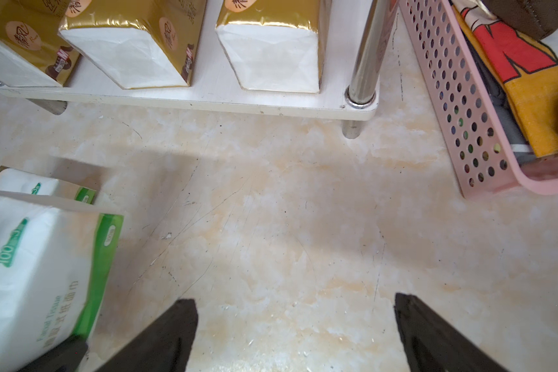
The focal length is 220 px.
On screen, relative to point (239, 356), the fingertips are higher.
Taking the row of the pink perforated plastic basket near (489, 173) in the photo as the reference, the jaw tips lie below it.
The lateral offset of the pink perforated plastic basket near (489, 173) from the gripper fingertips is 0.18 metres to the right.
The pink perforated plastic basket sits 0.21 metres from the camera.
